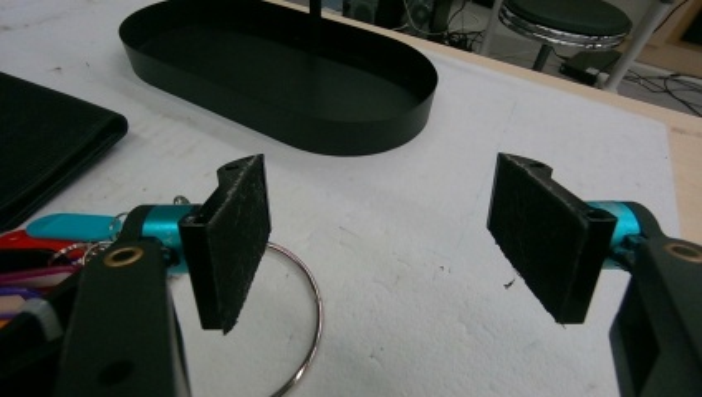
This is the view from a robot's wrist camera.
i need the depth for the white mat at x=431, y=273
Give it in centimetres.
19.2

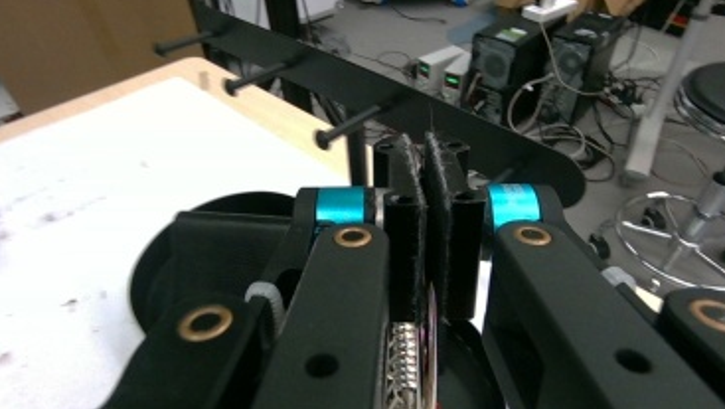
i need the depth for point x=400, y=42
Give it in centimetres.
224.0

